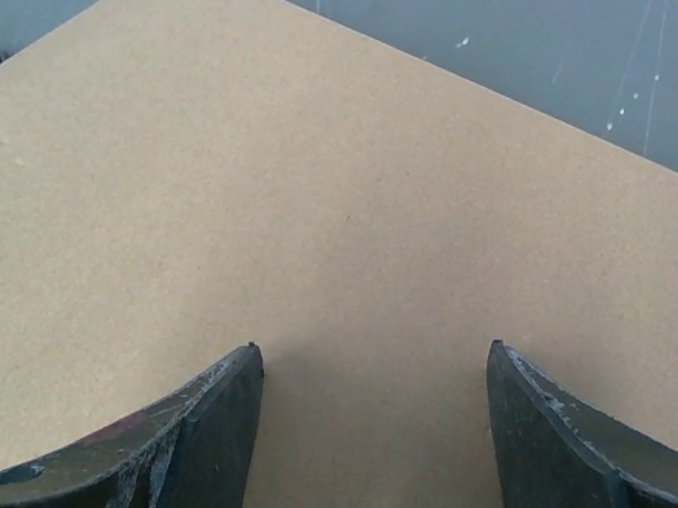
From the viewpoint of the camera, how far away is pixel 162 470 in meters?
0.085

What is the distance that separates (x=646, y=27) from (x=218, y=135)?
189 mm

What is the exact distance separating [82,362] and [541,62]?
0.219m

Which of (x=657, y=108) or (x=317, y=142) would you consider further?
(x=657, y=108)

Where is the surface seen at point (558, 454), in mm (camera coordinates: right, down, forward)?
(33, 31, 88)

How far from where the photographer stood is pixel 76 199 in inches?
7.61

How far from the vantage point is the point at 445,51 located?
281 millimetres

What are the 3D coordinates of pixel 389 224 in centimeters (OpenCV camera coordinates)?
(1.5, -0.9, 17.9)

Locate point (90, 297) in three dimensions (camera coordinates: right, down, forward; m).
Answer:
(-0.069, 0.012, 0.175)

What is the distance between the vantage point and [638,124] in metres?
0.246

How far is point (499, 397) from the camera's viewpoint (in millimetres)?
132

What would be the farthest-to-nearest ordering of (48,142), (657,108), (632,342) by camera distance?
1. (657,108)
2. (48,142)
3. (632,342)

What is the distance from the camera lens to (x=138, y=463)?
3.18 inches

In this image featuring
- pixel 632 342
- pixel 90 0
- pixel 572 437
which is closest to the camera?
pixel 572 437

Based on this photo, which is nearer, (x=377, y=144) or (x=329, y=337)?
(x=329, y=337)

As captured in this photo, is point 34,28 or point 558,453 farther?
point 34,28

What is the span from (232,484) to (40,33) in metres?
0.336

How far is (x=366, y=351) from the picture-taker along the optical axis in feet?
0.526

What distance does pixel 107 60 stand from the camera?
22.5cm

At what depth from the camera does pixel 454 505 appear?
5.51 inches

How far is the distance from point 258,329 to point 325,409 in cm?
2.9

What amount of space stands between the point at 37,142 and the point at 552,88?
0.202m

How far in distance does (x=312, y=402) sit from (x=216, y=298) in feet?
0.134
